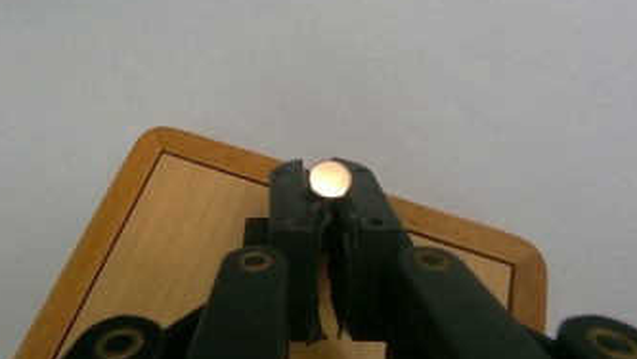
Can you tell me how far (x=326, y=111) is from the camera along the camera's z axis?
0.558ft

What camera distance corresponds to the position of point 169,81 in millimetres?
167

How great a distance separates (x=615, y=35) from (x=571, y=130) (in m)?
0.070

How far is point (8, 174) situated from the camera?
0.140 meters

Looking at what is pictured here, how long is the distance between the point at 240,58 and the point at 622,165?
0.163 m

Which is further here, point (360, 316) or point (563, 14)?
point (563, 14)

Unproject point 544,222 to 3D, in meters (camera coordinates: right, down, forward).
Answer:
(0.083, 0.016, 0.161)

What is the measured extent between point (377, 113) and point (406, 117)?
0.012 m

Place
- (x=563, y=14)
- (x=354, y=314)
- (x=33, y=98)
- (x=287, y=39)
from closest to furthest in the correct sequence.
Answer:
(x=354, y=314), (x=33, y=98), (x=287, y=39), (x=563, y=14)

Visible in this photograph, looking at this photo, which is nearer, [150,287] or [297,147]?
[150,287]

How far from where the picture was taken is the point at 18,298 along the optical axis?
0.123 metres

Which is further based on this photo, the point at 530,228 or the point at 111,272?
the point at 530,228

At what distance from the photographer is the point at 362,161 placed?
0.162 m

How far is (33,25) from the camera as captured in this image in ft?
0.557

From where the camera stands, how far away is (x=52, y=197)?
13.9cm

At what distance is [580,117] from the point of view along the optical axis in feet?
0.613

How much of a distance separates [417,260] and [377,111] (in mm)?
110

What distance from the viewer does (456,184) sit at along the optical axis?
6.44 inches

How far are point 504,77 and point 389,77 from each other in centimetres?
5.3

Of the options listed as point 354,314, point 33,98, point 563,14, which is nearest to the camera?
point 354,314

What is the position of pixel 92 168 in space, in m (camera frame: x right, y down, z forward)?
(-0.083, -0.004, 0.145)

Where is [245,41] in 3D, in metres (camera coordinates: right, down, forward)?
(-0.033, -0.062, 0.182)

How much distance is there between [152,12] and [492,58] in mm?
157
